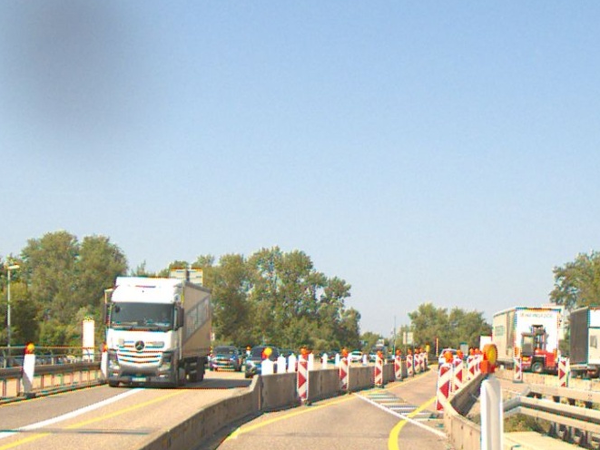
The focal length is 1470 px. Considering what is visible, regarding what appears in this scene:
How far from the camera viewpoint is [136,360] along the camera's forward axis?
53.5 meters

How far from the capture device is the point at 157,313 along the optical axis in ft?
183

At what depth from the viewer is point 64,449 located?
20.8 m

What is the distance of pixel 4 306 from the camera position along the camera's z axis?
60.9 m

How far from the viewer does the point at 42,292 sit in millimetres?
69134

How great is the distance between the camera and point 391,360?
75282mm

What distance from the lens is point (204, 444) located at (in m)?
22.3
